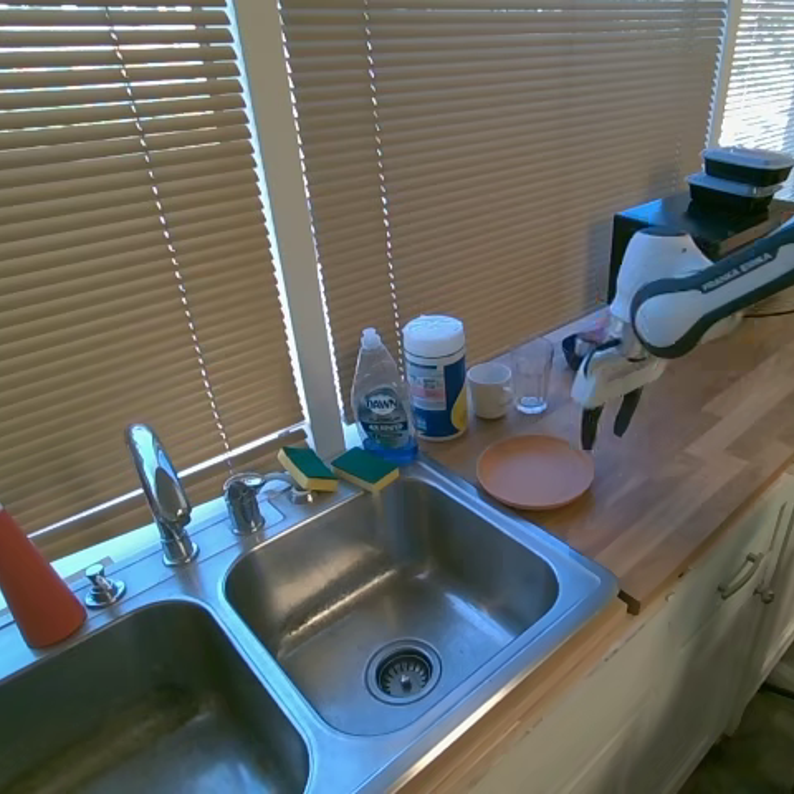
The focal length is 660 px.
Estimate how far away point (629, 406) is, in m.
1.07
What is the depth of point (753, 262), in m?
0.73
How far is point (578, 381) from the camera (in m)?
0.95
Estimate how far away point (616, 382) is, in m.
0.97
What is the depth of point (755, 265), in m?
0.73
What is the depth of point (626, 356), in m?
0.96
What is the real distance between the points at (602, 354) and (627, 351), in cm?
3.9
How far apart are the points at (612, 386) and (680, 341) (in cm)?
18.7
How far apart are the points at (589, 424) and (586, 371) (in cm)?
11.4
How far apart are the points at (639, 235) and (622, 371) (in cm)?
19.7
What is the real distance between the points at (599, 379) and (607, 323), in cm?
9.0
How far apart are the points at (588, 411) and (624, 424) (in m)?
0.11
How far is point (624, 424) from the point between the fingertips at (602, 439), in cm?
4.6
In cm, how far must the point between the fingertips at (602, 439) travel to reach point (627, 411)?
6.1
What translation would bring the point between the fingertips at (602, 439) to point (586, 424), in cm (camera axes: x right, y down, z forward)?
-3.5, -2.6, -5.5
